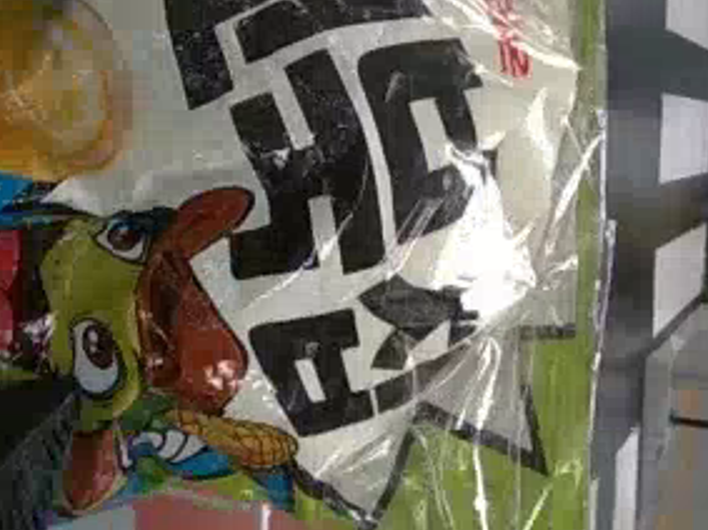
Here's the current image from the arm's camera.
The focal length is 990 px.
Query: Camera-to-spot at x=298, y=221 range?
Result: Looking through the camera, the spot at x=298, y=221 is about 16.2 cm away.
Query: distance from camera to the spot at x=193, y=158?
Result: From the viewpoint of this photo, the spot at x=193, y=158 is 16.5 cm away.
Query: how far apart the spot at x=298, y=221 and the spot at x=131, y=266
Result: The segment joining the spot at x=298, y=221 and the spot at x=131, y=266 has a length of 2.9 cm.
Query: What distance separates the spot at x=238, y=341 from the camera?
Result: The depth at the spot at x=238, y=341 is 16.3 cm.
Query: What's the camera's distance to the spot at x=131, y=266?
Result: The spot at x=131, y=266 lies at roughly 16.6 cm from the camera.
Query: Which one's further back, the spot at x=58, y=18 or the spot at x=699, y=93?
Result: Between the spot at x=58, y=18 and the spot at x=699, y=93, the more distant from the lens is the spot at x=699, y=93.
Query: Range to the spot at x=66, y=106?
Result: The distance from the camera to the spot at x=66, y=106 is 16.7 cm.
